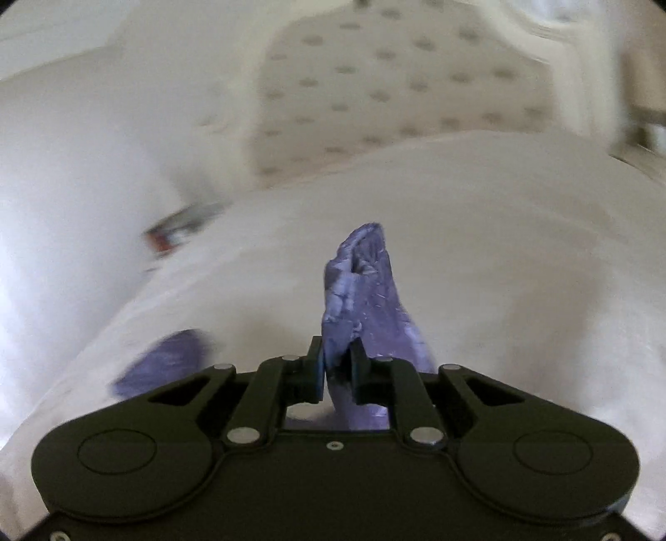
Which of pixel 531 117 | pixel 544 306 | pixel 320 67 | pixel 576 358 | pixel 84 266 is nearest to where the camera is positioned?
pixel 576 358

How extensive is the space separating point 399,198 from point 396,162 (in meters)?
0.215

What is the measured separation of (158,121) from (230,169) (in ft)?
1.959

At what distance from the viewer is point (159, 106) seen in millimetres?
1303

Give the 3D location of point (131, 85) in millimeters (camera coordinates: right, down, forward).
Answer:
(-1221, -1146, 1266)

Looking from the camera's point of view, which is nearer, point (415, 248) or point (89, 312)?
point (415, 248)

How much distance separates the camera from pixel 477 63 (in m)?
0.742

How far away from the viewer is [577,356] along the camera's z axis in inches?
10.54

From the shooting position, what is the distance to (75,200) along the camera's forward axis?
45.36 inches

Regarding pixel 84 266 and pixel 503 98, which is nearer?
pixel 503 98

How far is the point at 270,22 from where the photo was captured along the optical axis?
86.5cm

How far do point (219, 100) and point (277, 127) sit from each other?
0.344 m

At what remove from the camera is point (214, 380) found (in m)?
0.082

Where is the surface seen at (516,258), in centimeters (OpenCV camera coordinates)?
(28.7, -3.2, 43.7)

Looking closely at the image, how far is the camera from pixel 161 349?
1.467ft

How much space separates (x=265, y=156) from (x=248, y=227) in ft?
1.469

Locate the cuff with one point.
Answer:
(362, 283)

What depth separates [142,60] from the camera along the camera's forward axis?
1140mm
